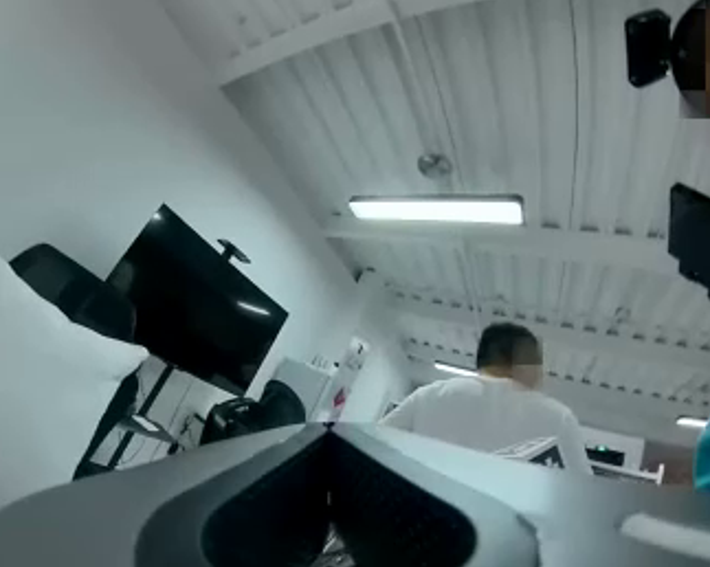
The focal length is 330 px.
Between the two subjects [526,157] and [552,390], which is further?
[552,390]

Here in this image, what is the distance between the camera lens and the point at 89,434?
0.53 m

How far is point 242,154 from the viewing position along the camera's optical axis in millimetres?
2358

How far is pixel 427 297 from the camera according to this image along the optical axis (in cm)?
389.9

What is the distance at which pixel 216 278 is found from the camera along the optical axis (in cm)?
189.2

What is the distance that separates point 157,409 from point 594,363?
440.7 cm

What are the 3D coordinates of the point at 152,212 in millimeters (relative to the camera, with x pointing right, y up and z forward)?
(-1250, 436, 1829)

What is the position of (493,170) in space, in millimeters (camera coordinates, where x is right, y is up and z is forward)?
(921, 741, 2051)

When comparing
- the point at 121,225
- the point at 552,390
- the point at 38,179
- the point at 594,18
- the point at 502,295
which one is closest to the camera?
the point at 594,18

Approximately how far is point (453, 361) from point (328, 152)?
349.4 centimetres

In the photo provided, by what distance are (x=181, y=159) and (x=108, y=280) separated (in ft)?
3.27

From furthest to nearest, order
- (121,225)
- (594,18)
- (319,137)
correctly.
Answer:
(319,137), (121,225), (594,18)

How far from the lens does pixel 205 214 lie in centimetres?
216.1

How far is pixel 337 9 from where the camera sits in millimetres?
1495

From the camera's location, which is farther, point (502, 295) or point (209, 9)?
point (502, 295)

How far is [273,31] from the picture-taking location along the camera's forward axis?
5.667ft

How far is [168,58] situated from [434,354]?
461.5 centimetres

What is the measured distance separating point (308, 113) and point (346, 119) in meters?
0.29

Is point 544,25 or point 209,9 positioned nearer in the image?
point 544,25

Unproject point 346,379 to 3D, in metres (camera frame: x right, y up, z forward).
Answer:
(-0.090, -1.025, 3.495)

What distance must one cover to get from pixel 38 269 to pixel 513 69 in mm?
2055

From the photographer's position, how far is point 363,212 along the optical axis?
2.28 m

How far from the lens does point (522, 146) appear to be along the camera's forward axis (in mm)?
1809
